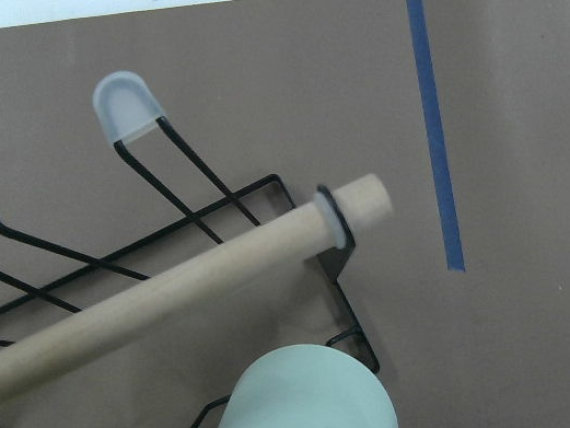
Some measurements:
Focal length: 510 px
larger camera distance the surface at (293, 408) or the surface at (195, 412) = surface at (195, 412)
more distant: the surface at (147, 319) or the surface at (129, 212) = surface at (129, 212)
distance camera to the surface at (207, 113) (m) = 0.33
